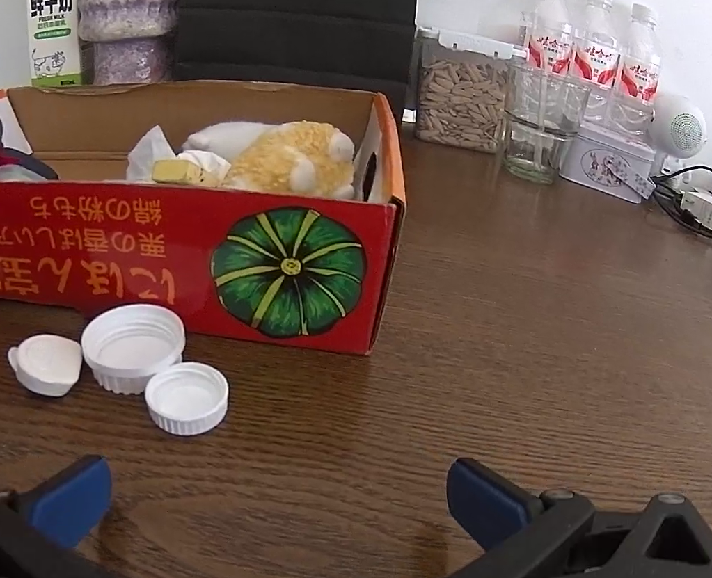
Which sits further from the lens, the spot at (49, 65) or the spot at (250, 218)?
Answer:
My answer is the spot at (49, 65).
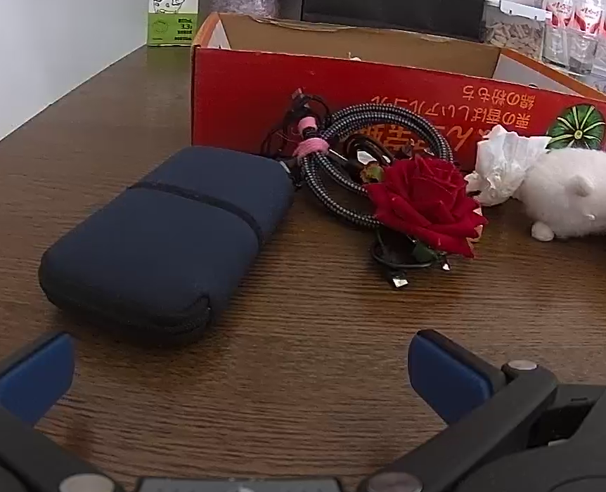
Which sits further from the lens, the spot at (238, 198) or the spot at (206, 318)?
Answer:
My answer is the spot at (238, 198).
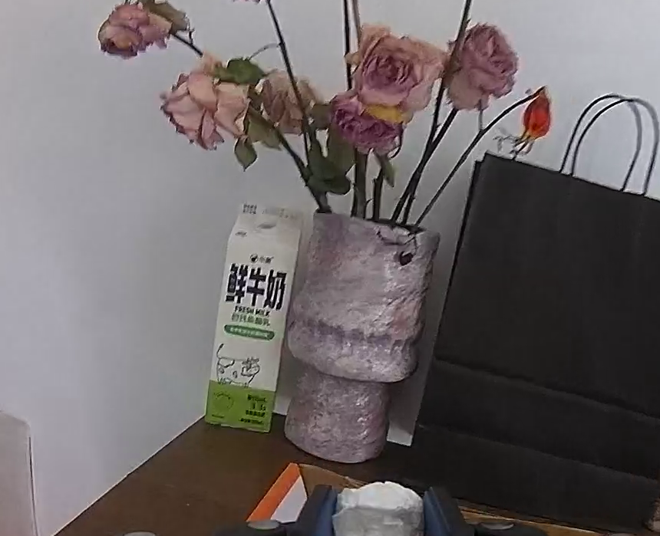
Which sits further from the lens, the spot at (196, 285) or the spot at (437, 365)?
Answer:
My answer is the spot at (196, 285).
